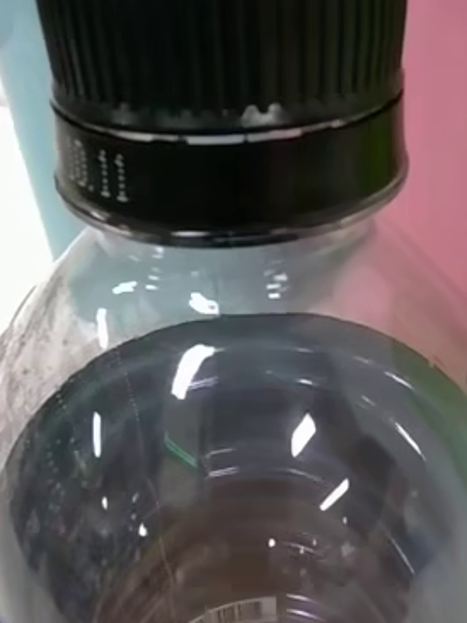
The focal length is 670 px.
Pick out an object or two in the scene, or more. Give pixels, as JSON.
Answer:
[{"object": "black cap", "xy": [219, 9]}]

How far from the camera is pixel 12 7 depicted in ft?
0.765

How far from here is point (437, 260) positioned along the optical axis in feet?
0.584

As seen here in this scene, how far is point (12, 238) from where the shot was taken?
39.4cm

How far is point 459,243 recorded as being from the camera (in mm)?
171

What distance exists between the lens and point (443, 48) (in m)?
0.149

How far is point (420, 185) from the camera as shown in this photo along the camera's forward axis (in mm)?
171

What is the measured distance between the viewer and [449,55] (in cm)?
14.8

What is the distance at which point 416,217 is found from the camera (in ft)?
0.582
